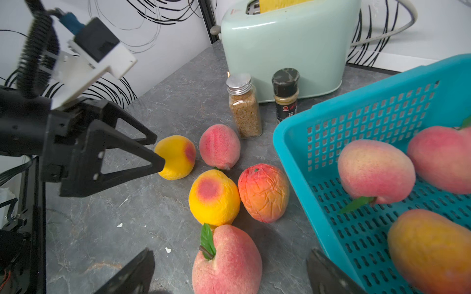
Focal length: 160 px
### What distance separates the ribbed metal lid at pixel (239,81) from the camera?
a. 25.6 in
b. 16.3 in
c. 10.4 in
c

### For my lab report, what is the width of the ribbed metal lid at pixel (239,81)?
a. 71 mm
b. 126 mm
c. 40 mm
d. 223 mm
c

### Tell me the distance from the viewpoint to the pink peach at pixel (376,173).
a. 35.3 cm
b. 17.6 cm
b

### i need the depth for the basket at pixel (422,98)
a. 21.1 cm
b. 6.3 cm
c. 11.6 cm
a

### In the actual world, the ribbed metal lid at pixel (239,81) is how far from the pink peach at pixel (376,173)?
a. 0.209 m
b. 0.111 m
a

